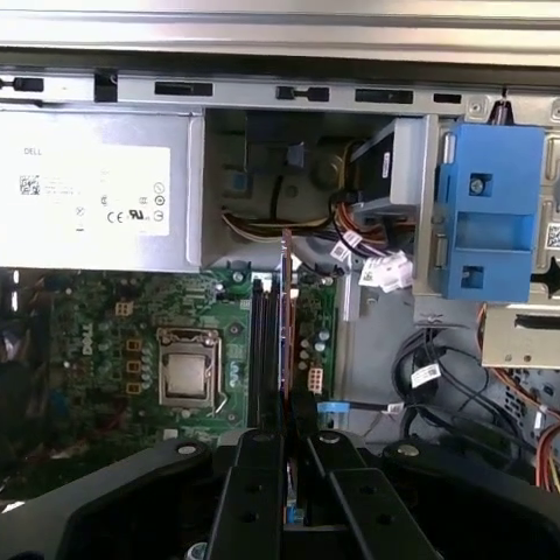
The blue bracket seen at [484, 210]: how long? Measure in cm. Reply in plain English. 8.1 cm end to end.
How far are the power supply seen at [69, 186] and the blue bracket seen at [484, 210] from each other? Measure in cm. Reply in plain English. About 19.9 cm, straight-line.
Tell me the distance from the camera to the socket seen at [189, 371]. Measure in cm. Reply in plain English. Roughly 37.9 cm from the viewpoint.
